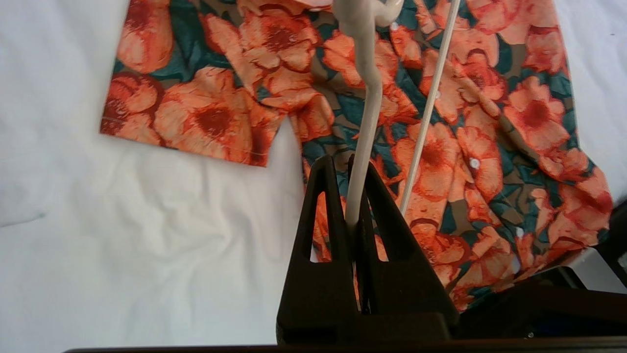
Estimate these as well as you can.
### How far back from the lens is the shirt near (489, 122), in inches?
approximately 16.8 inches

